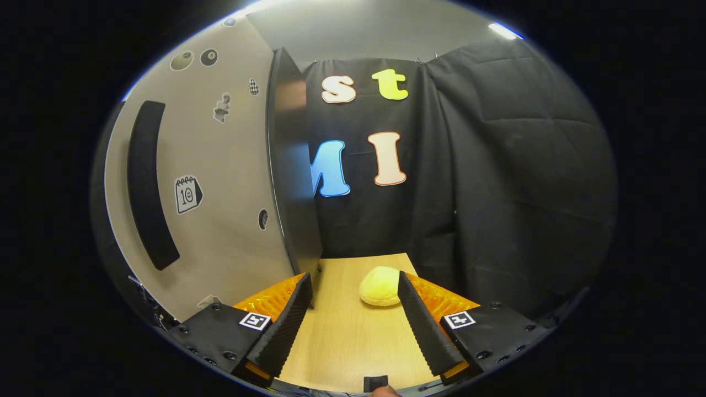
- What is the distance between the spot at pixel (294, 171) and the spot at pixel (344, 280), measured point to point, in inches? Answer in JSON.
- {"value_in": 19}
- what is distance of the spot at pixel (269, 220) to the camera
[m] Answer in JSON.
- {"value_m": 0.34}
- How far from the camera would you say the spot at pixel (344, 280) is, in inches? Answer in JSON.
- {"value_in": 24}
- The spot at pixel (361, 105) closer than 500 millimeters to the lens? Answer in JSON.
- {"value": false}
